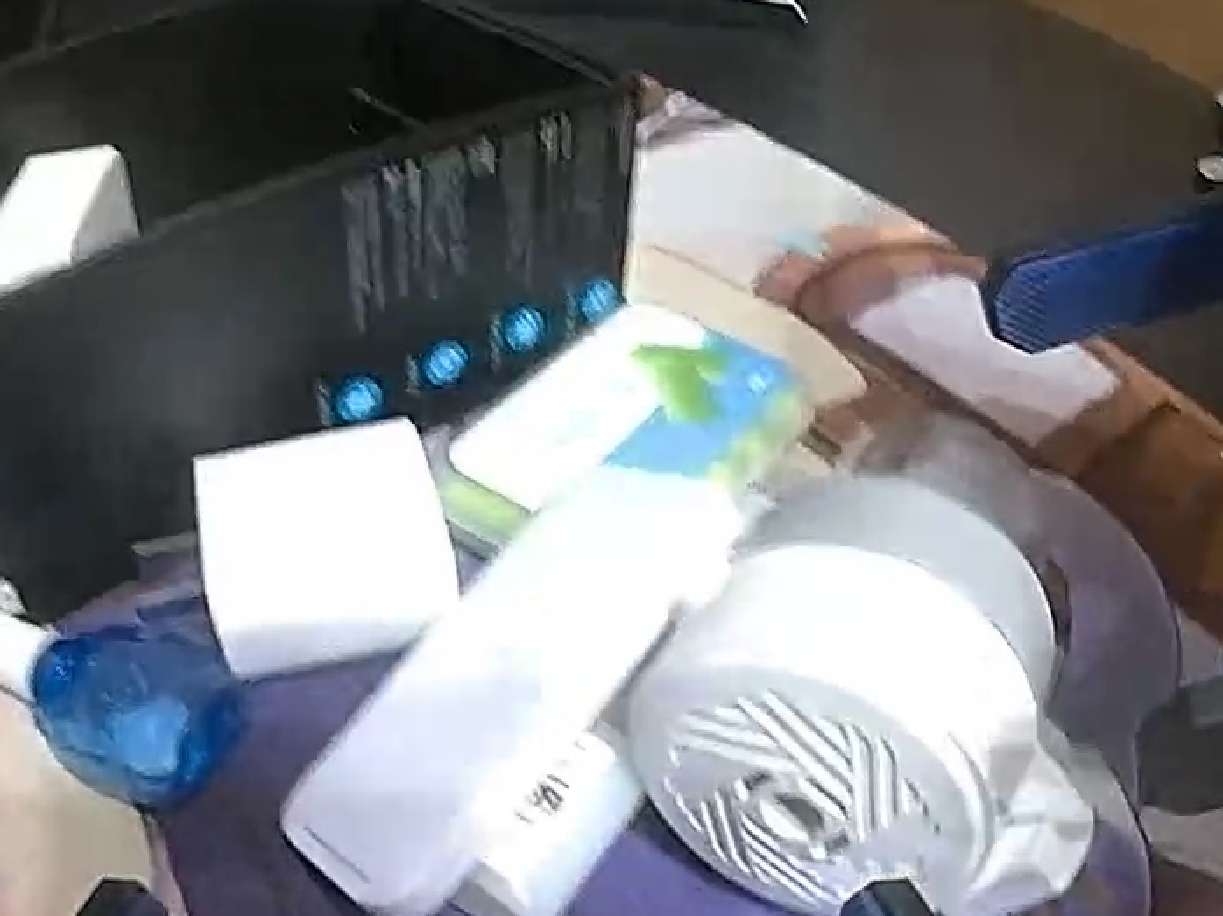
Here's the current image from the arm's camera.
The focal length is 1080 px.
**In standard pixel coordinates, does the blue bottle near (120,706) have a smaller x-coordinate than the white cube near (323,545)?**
yes

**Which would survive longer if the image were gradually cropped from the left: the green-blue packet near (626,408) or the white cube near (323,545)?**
the green-blue packet

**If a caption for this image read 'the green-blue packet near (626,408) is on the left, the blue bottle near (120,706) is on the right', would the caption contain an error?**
yes

